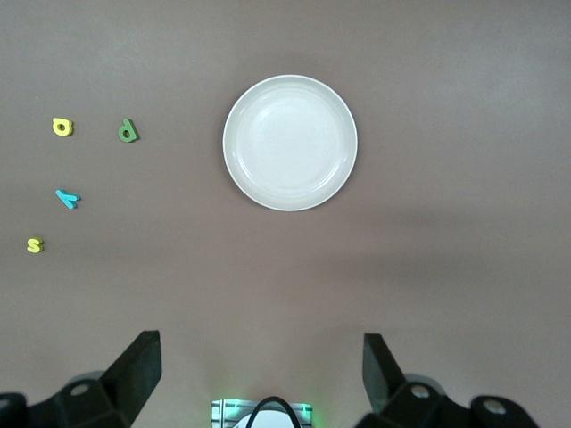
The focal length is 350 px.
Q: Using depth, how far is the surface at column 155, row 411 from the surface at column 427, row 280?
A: Best guess: 574 mm.
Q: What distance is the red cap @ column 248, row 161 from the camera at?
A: I can't spot any red cap.
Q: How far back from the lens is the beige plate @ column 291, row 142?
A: It's about 528 mm away.
